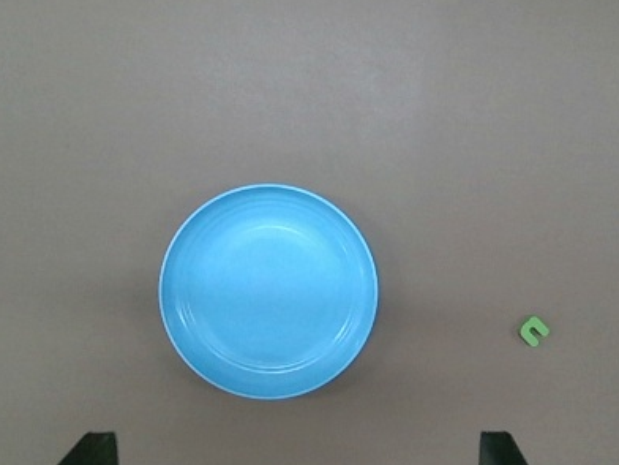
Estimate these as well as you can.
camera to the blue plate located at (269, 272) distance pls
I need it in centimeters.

The camera is 57.3 cm from the blue plate located at (269, 272).

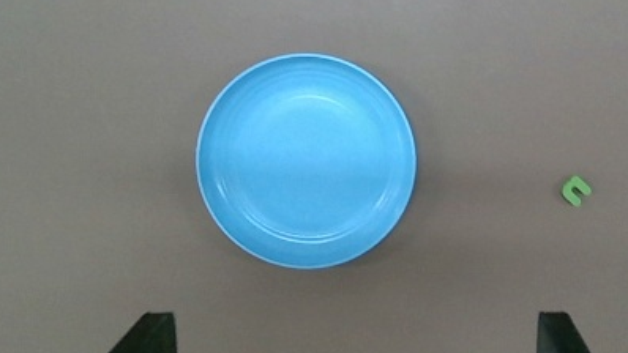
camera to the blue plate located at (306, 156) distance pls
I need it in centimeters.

The camera is 57.2 cm from the blue plate located at (306, 156).

